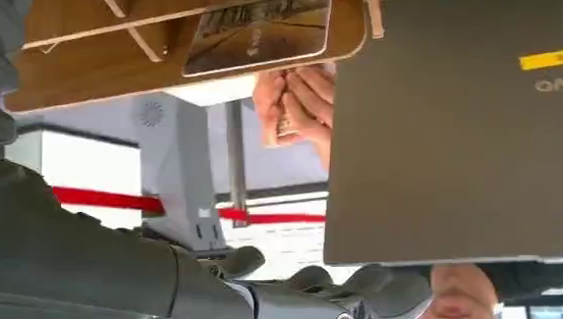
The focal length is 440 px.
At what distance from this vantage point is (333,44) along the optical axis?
18.8cm

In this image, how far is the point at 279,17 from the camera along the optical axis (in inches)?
6.63

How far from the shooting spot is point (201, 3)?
0.180 meters

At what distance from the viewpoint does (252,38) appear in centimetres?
16.6

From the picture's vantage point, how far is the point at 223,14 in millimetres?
181

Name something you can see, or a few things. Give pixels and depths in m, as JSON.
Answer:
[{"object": "card", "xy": [260, 30], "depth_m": 0.167}]
